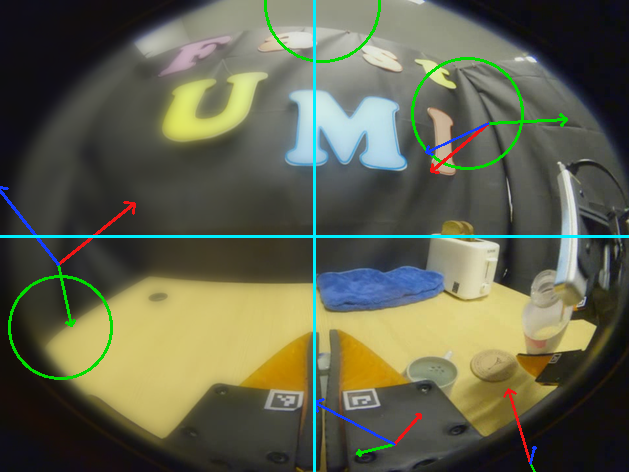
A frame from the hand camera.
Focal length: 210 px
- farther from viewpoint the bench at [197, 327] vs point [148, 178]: point [148, 178]
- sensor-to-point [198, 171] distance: 20 in
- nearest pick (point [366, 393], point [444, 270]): point [366, 393]
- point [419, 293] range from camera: 18 in
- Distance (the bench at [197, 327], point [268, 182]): 17 in
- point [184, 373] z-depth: 7 in
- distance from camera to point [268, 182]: 21 in
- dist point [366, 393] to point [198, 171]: 25 in
